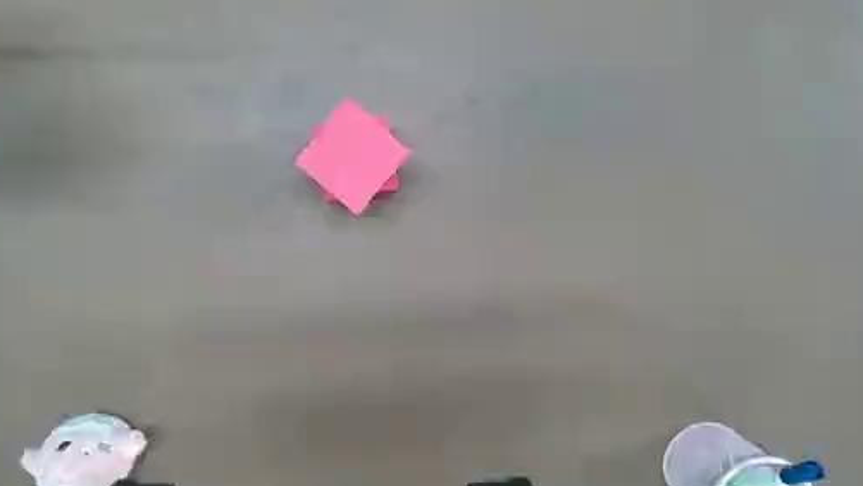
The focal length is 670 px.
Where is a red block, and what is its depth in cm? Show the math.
Pixel: (353, 157)
Edge pixels: (322, 191), (388, 125)
Size in pixels = sqrt((388 - 322)**2 + (191 - 125)**2) = 93 px
Real size ~ 6.6 cm
Distance from the camera = focal length * real size / size in pixels = 670 * 6.6 / 93 = 47.5 cm
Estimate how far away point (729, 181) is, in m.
0.607
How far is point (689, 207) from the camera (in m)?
0.610
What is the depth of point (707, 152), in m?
0.603
